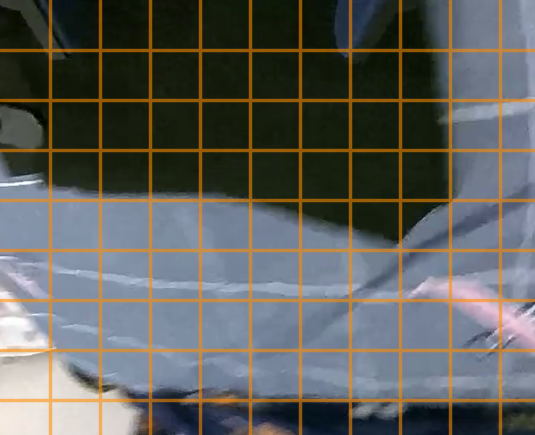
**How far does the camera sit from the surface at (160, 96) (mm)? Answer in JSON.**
{"answer_mm": 265}

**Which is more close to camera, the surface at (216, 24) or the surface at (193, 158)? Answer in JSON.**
{"answer": "surface at (216, 24)"}

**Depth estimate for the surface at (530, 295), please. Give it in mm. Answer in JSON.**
{"answer_mm": 268}

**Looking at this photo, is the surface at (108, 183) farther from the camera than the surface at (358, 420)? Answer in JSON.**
{"answer": false}

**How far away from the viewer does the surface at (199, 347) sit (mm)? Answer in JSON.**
{"answer_mm": 473}

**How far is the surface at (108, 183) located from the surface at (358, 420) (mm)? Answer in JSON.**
{"answer_mm": 311}

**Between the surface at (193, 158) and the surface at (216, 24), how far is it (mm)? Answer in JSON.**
{"answer_mm": 92}

